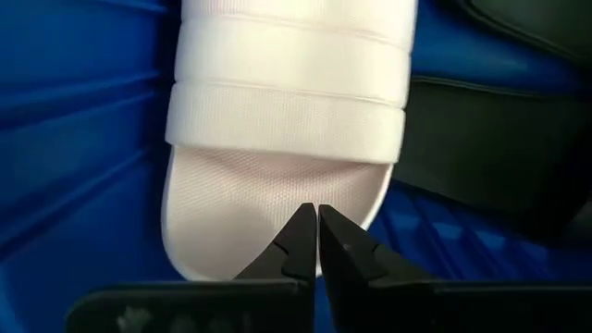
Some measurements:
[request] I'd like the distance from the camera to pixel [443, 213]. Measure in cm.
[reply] 22.3 centimeters, roughly.
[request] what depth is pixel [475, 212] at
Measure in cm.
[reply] It's about 23.5 centimeters away.
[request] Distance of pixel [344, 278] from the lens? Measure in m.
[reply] About 0.074 meters.
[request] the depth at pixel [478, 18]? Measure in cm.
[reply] That's 18.2 centimeters.
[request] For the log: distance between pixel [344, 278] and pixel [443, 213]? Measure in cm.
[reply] That's roughly 17.9 centimeters.
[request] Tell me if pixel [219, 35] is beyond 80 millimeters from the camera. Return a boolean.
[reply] true
